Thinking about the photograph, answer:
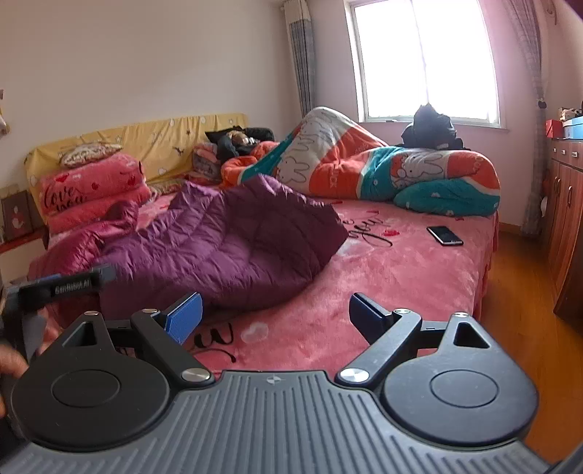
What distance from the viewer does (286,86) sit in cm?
235.8

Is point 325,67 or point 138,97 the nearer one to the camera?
point 138,97

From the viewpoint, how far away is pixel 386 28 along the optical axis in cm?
167.1

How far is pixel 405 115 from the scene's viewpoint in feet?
6.25

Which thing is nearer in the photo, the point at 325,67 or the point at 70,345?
the point at 70,345

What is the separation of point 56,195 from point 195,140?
1130 mm

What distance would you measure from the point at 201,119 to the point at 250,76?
66.4 centimetres

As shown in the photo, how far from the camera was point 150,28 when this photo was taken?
51.71 inches

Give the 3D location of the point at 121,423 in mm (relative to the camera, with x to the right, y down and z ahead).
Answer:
(-33, 36, 38)

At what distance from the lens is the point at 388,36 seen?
1699 mm

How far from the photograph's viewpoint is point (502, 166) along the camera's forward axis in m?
1.52

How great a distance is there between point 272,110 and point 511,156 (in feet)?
6.83

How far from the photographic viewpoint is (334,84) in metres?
2.13

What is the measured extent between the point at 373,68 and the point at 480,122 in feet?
3.26

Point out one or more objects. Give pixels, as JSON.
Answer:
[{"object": "rabbit-print quilt", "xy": [364, 160]}, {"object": "phone", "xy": [444, 235]}, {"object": "bed", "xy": [418, 276]}]

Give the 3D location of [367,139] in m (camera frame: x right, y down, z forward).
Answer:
(0.351, -0.467, 1.132)

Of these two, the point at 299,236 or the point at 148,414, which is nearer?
the point at 148,414

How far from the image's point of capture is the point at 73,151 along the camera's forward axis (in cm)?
96.7
